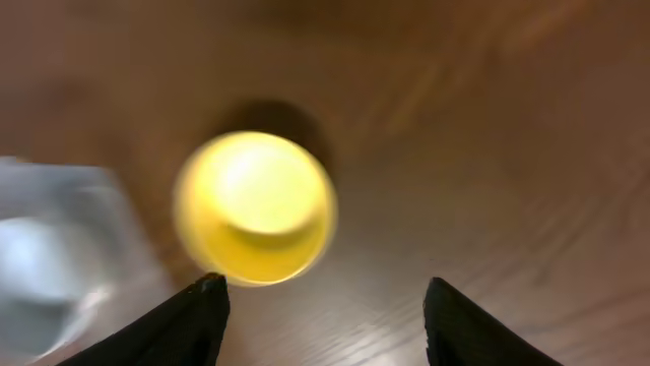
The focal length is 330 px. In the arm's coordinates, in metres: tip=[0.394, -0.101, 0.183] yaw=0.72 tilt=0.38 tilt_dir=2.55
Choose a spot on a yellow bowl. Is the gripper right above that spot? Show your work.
Yellow bowl: pixel (257, 206)
Where the gripper would land: (345, 208)
Error right in the image ≈ -0.077 m
Error up in the image ≈ 0.000 m
Image right, in the arm's axes = (cos(yaw), sin(yaw)) = (cos(0.72), sin(0.72)) = (0.752, 0.659)
Image up, in the arm's axes = (-sin(yaw), cos(yaw)) = (-0.659, 0.752)
Move = error right × image right + error up × image up = -0.077 × (0.752, 0.659) + 0.000 × (-0.659, 0.752) = (-0.058, -0.051) m
New position = tip + move = (0.394, -0.101) + (-0.058, -0.051) = (0.336, -0.152) m
Distance to move = √((-0.058)² + (-0.051)²) = 0.077 m
Lined up (within 0.02 m)? 0.077 ≥ 0.02, so no
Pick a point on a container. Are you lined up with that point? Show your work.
Container: pixel (46, 258)
Where the gripper would land: (345, 208)
Error right in the image ≈ -0.284 m
Error up in the image ≈ -0.054 m
Image right, in the arm's axes = (cos(yaw), sin(yaw)) = (cos(0.72), sin(0.72)) = (0.752, 0.659)
Image up, in the arm's axes = (-sin(yaw), cos(yaw)) = (-0.659, 0.752)
Move = error right × image right + error up × image up = -0.284 × (0.752, 0.659) + (-0.054) × (-0.659, 0.752) = (-0.178, -0.228) m
New position = tip + move = (0.394, -0.101) + (-0.178, -0.228) = (0.216, -0.329) m
Distance to move = √((-0.178)² + (-0.228)²) = 0.289 m
Lined up (within 0.02 m)? 0.289 ≥ 0.02, so no
